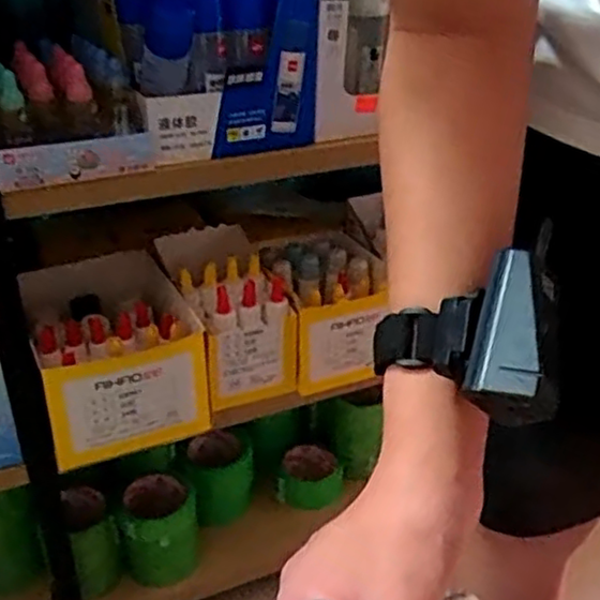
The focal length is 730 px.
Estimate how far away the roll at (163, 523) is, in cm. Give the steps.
Endpoints: (158, 473), (158, 587)
True size ≈ 14.5 cm
Apparent size = 587 − 473 = 114 px
Depth = focal length × true size / apparent size = 730 × 14.5 / 114 = 92.9 cm
